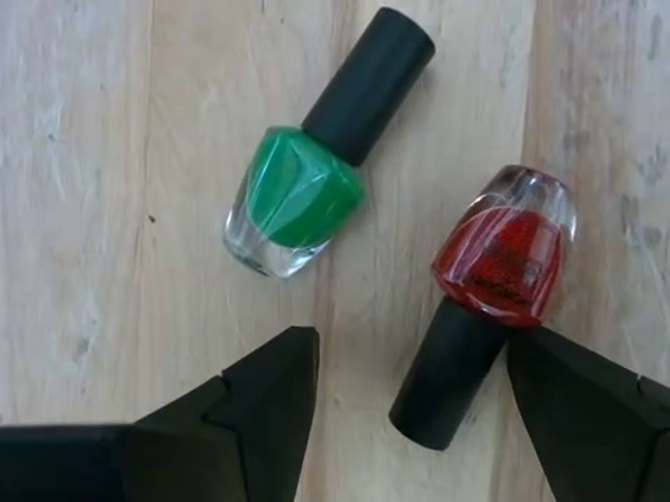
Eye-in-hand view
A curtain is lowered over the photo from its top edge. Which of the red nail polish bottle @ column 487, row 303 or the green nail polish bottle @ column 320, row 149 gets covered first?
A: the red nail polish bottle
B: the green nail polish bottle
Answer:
B: the green nail polish bottle
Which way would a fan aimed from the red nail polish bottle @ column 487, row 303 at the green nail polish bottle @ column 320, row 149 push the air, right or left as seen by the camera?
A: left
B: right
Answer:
A: left
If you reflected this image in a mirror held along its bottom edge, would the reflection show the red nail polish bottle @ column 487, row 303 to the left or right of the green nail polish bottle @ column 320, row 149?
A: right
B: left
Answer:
A: right
